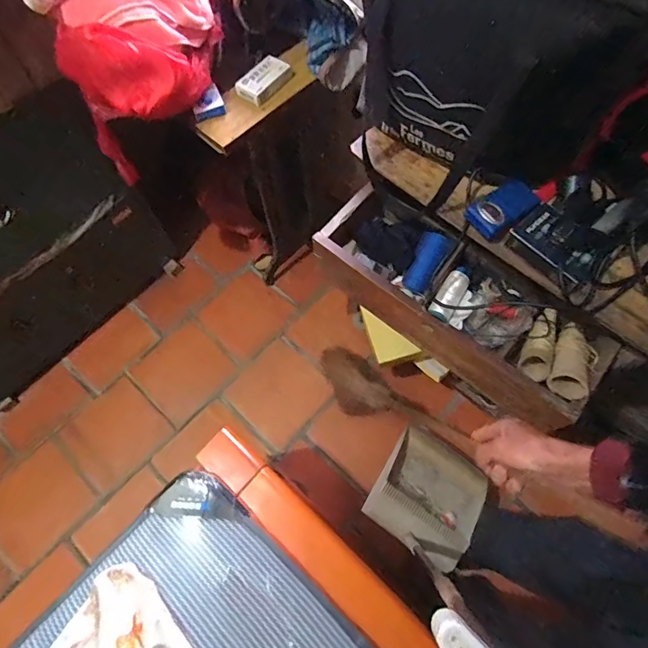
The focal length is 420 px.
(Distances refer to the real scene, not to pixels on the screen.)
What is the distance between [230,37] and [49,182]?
741mm

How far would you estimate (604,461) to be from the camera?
0.441m

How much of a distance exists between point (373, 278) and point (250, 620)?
61.9 cm

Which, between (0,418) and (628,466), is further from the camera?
(0,418)

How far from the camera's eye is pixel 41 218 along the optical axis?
1331mm

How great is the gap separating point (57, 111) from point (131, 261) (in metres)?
0.516

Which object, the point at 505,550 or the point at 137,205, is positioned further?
the point at 137,205

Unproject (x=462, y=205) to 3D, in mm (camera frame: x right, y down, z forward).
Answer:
(238, -203, 722)

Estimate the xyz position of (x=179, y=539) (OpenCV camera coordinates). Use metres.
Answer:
(-0.260, 0.389, 0.761)

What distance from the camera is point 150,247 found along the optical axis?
1569 millimetres

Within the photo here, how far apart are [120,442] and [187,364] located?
32.9 cm

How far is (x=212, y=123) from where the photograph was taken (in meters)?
0.927

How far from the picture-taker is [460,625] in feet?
0.952

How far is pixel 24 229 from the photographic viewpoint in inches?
51.75

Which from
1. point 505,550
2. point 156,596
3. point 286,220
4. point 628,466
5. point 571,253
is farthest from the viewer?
point 286,220

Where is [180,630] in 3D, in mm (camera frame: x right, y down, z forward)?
(-237, 507, 698)

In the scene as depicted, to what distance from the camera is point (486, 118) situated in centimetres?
60.3

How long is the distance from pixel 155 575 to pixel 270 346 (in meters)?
0.881

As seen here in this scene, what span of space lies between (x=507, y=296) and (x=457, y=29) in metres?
0.442

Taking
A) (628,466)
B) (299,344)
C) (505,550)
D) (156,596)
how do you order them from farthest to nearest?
(299,344)
(505,550)
(156,596)
(628,466)

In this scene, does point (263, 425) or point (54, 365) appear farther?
point (54, 365)

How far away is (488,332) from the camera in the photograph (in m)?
0.737

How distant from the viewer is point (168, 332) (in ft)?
5.164
